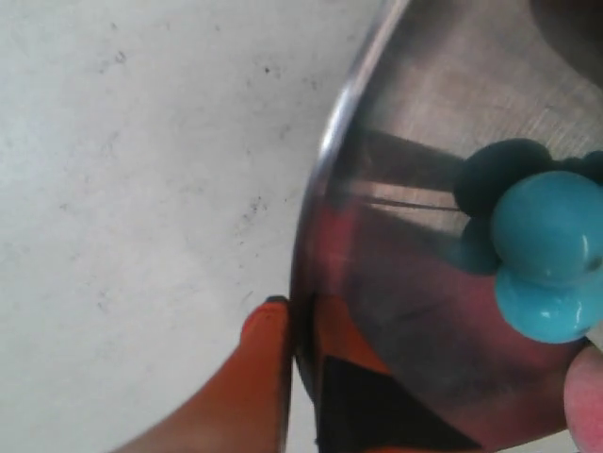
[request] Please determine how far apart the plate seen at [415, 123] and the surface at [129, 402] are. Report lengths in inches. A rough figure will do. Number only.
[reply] 7
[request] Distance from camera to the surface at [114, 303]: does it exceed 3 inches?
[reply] yes
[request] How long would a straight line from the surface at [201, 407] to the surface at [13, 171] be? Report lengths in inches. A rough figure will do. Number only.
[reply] 5
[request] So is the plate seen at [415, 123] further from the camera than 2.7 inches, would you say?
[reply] yes
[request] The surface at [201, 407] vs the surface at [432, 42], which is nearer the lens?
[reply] surface at [201, 407]
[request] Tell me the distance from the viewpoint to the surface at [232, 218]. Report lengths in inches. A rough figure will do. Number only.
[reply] 7
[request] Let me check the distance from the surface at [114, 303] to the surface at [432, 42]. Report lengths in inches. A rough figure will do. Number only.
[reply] 6
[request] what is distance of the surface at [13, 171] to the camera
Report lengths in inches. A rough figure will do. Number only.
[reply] 6
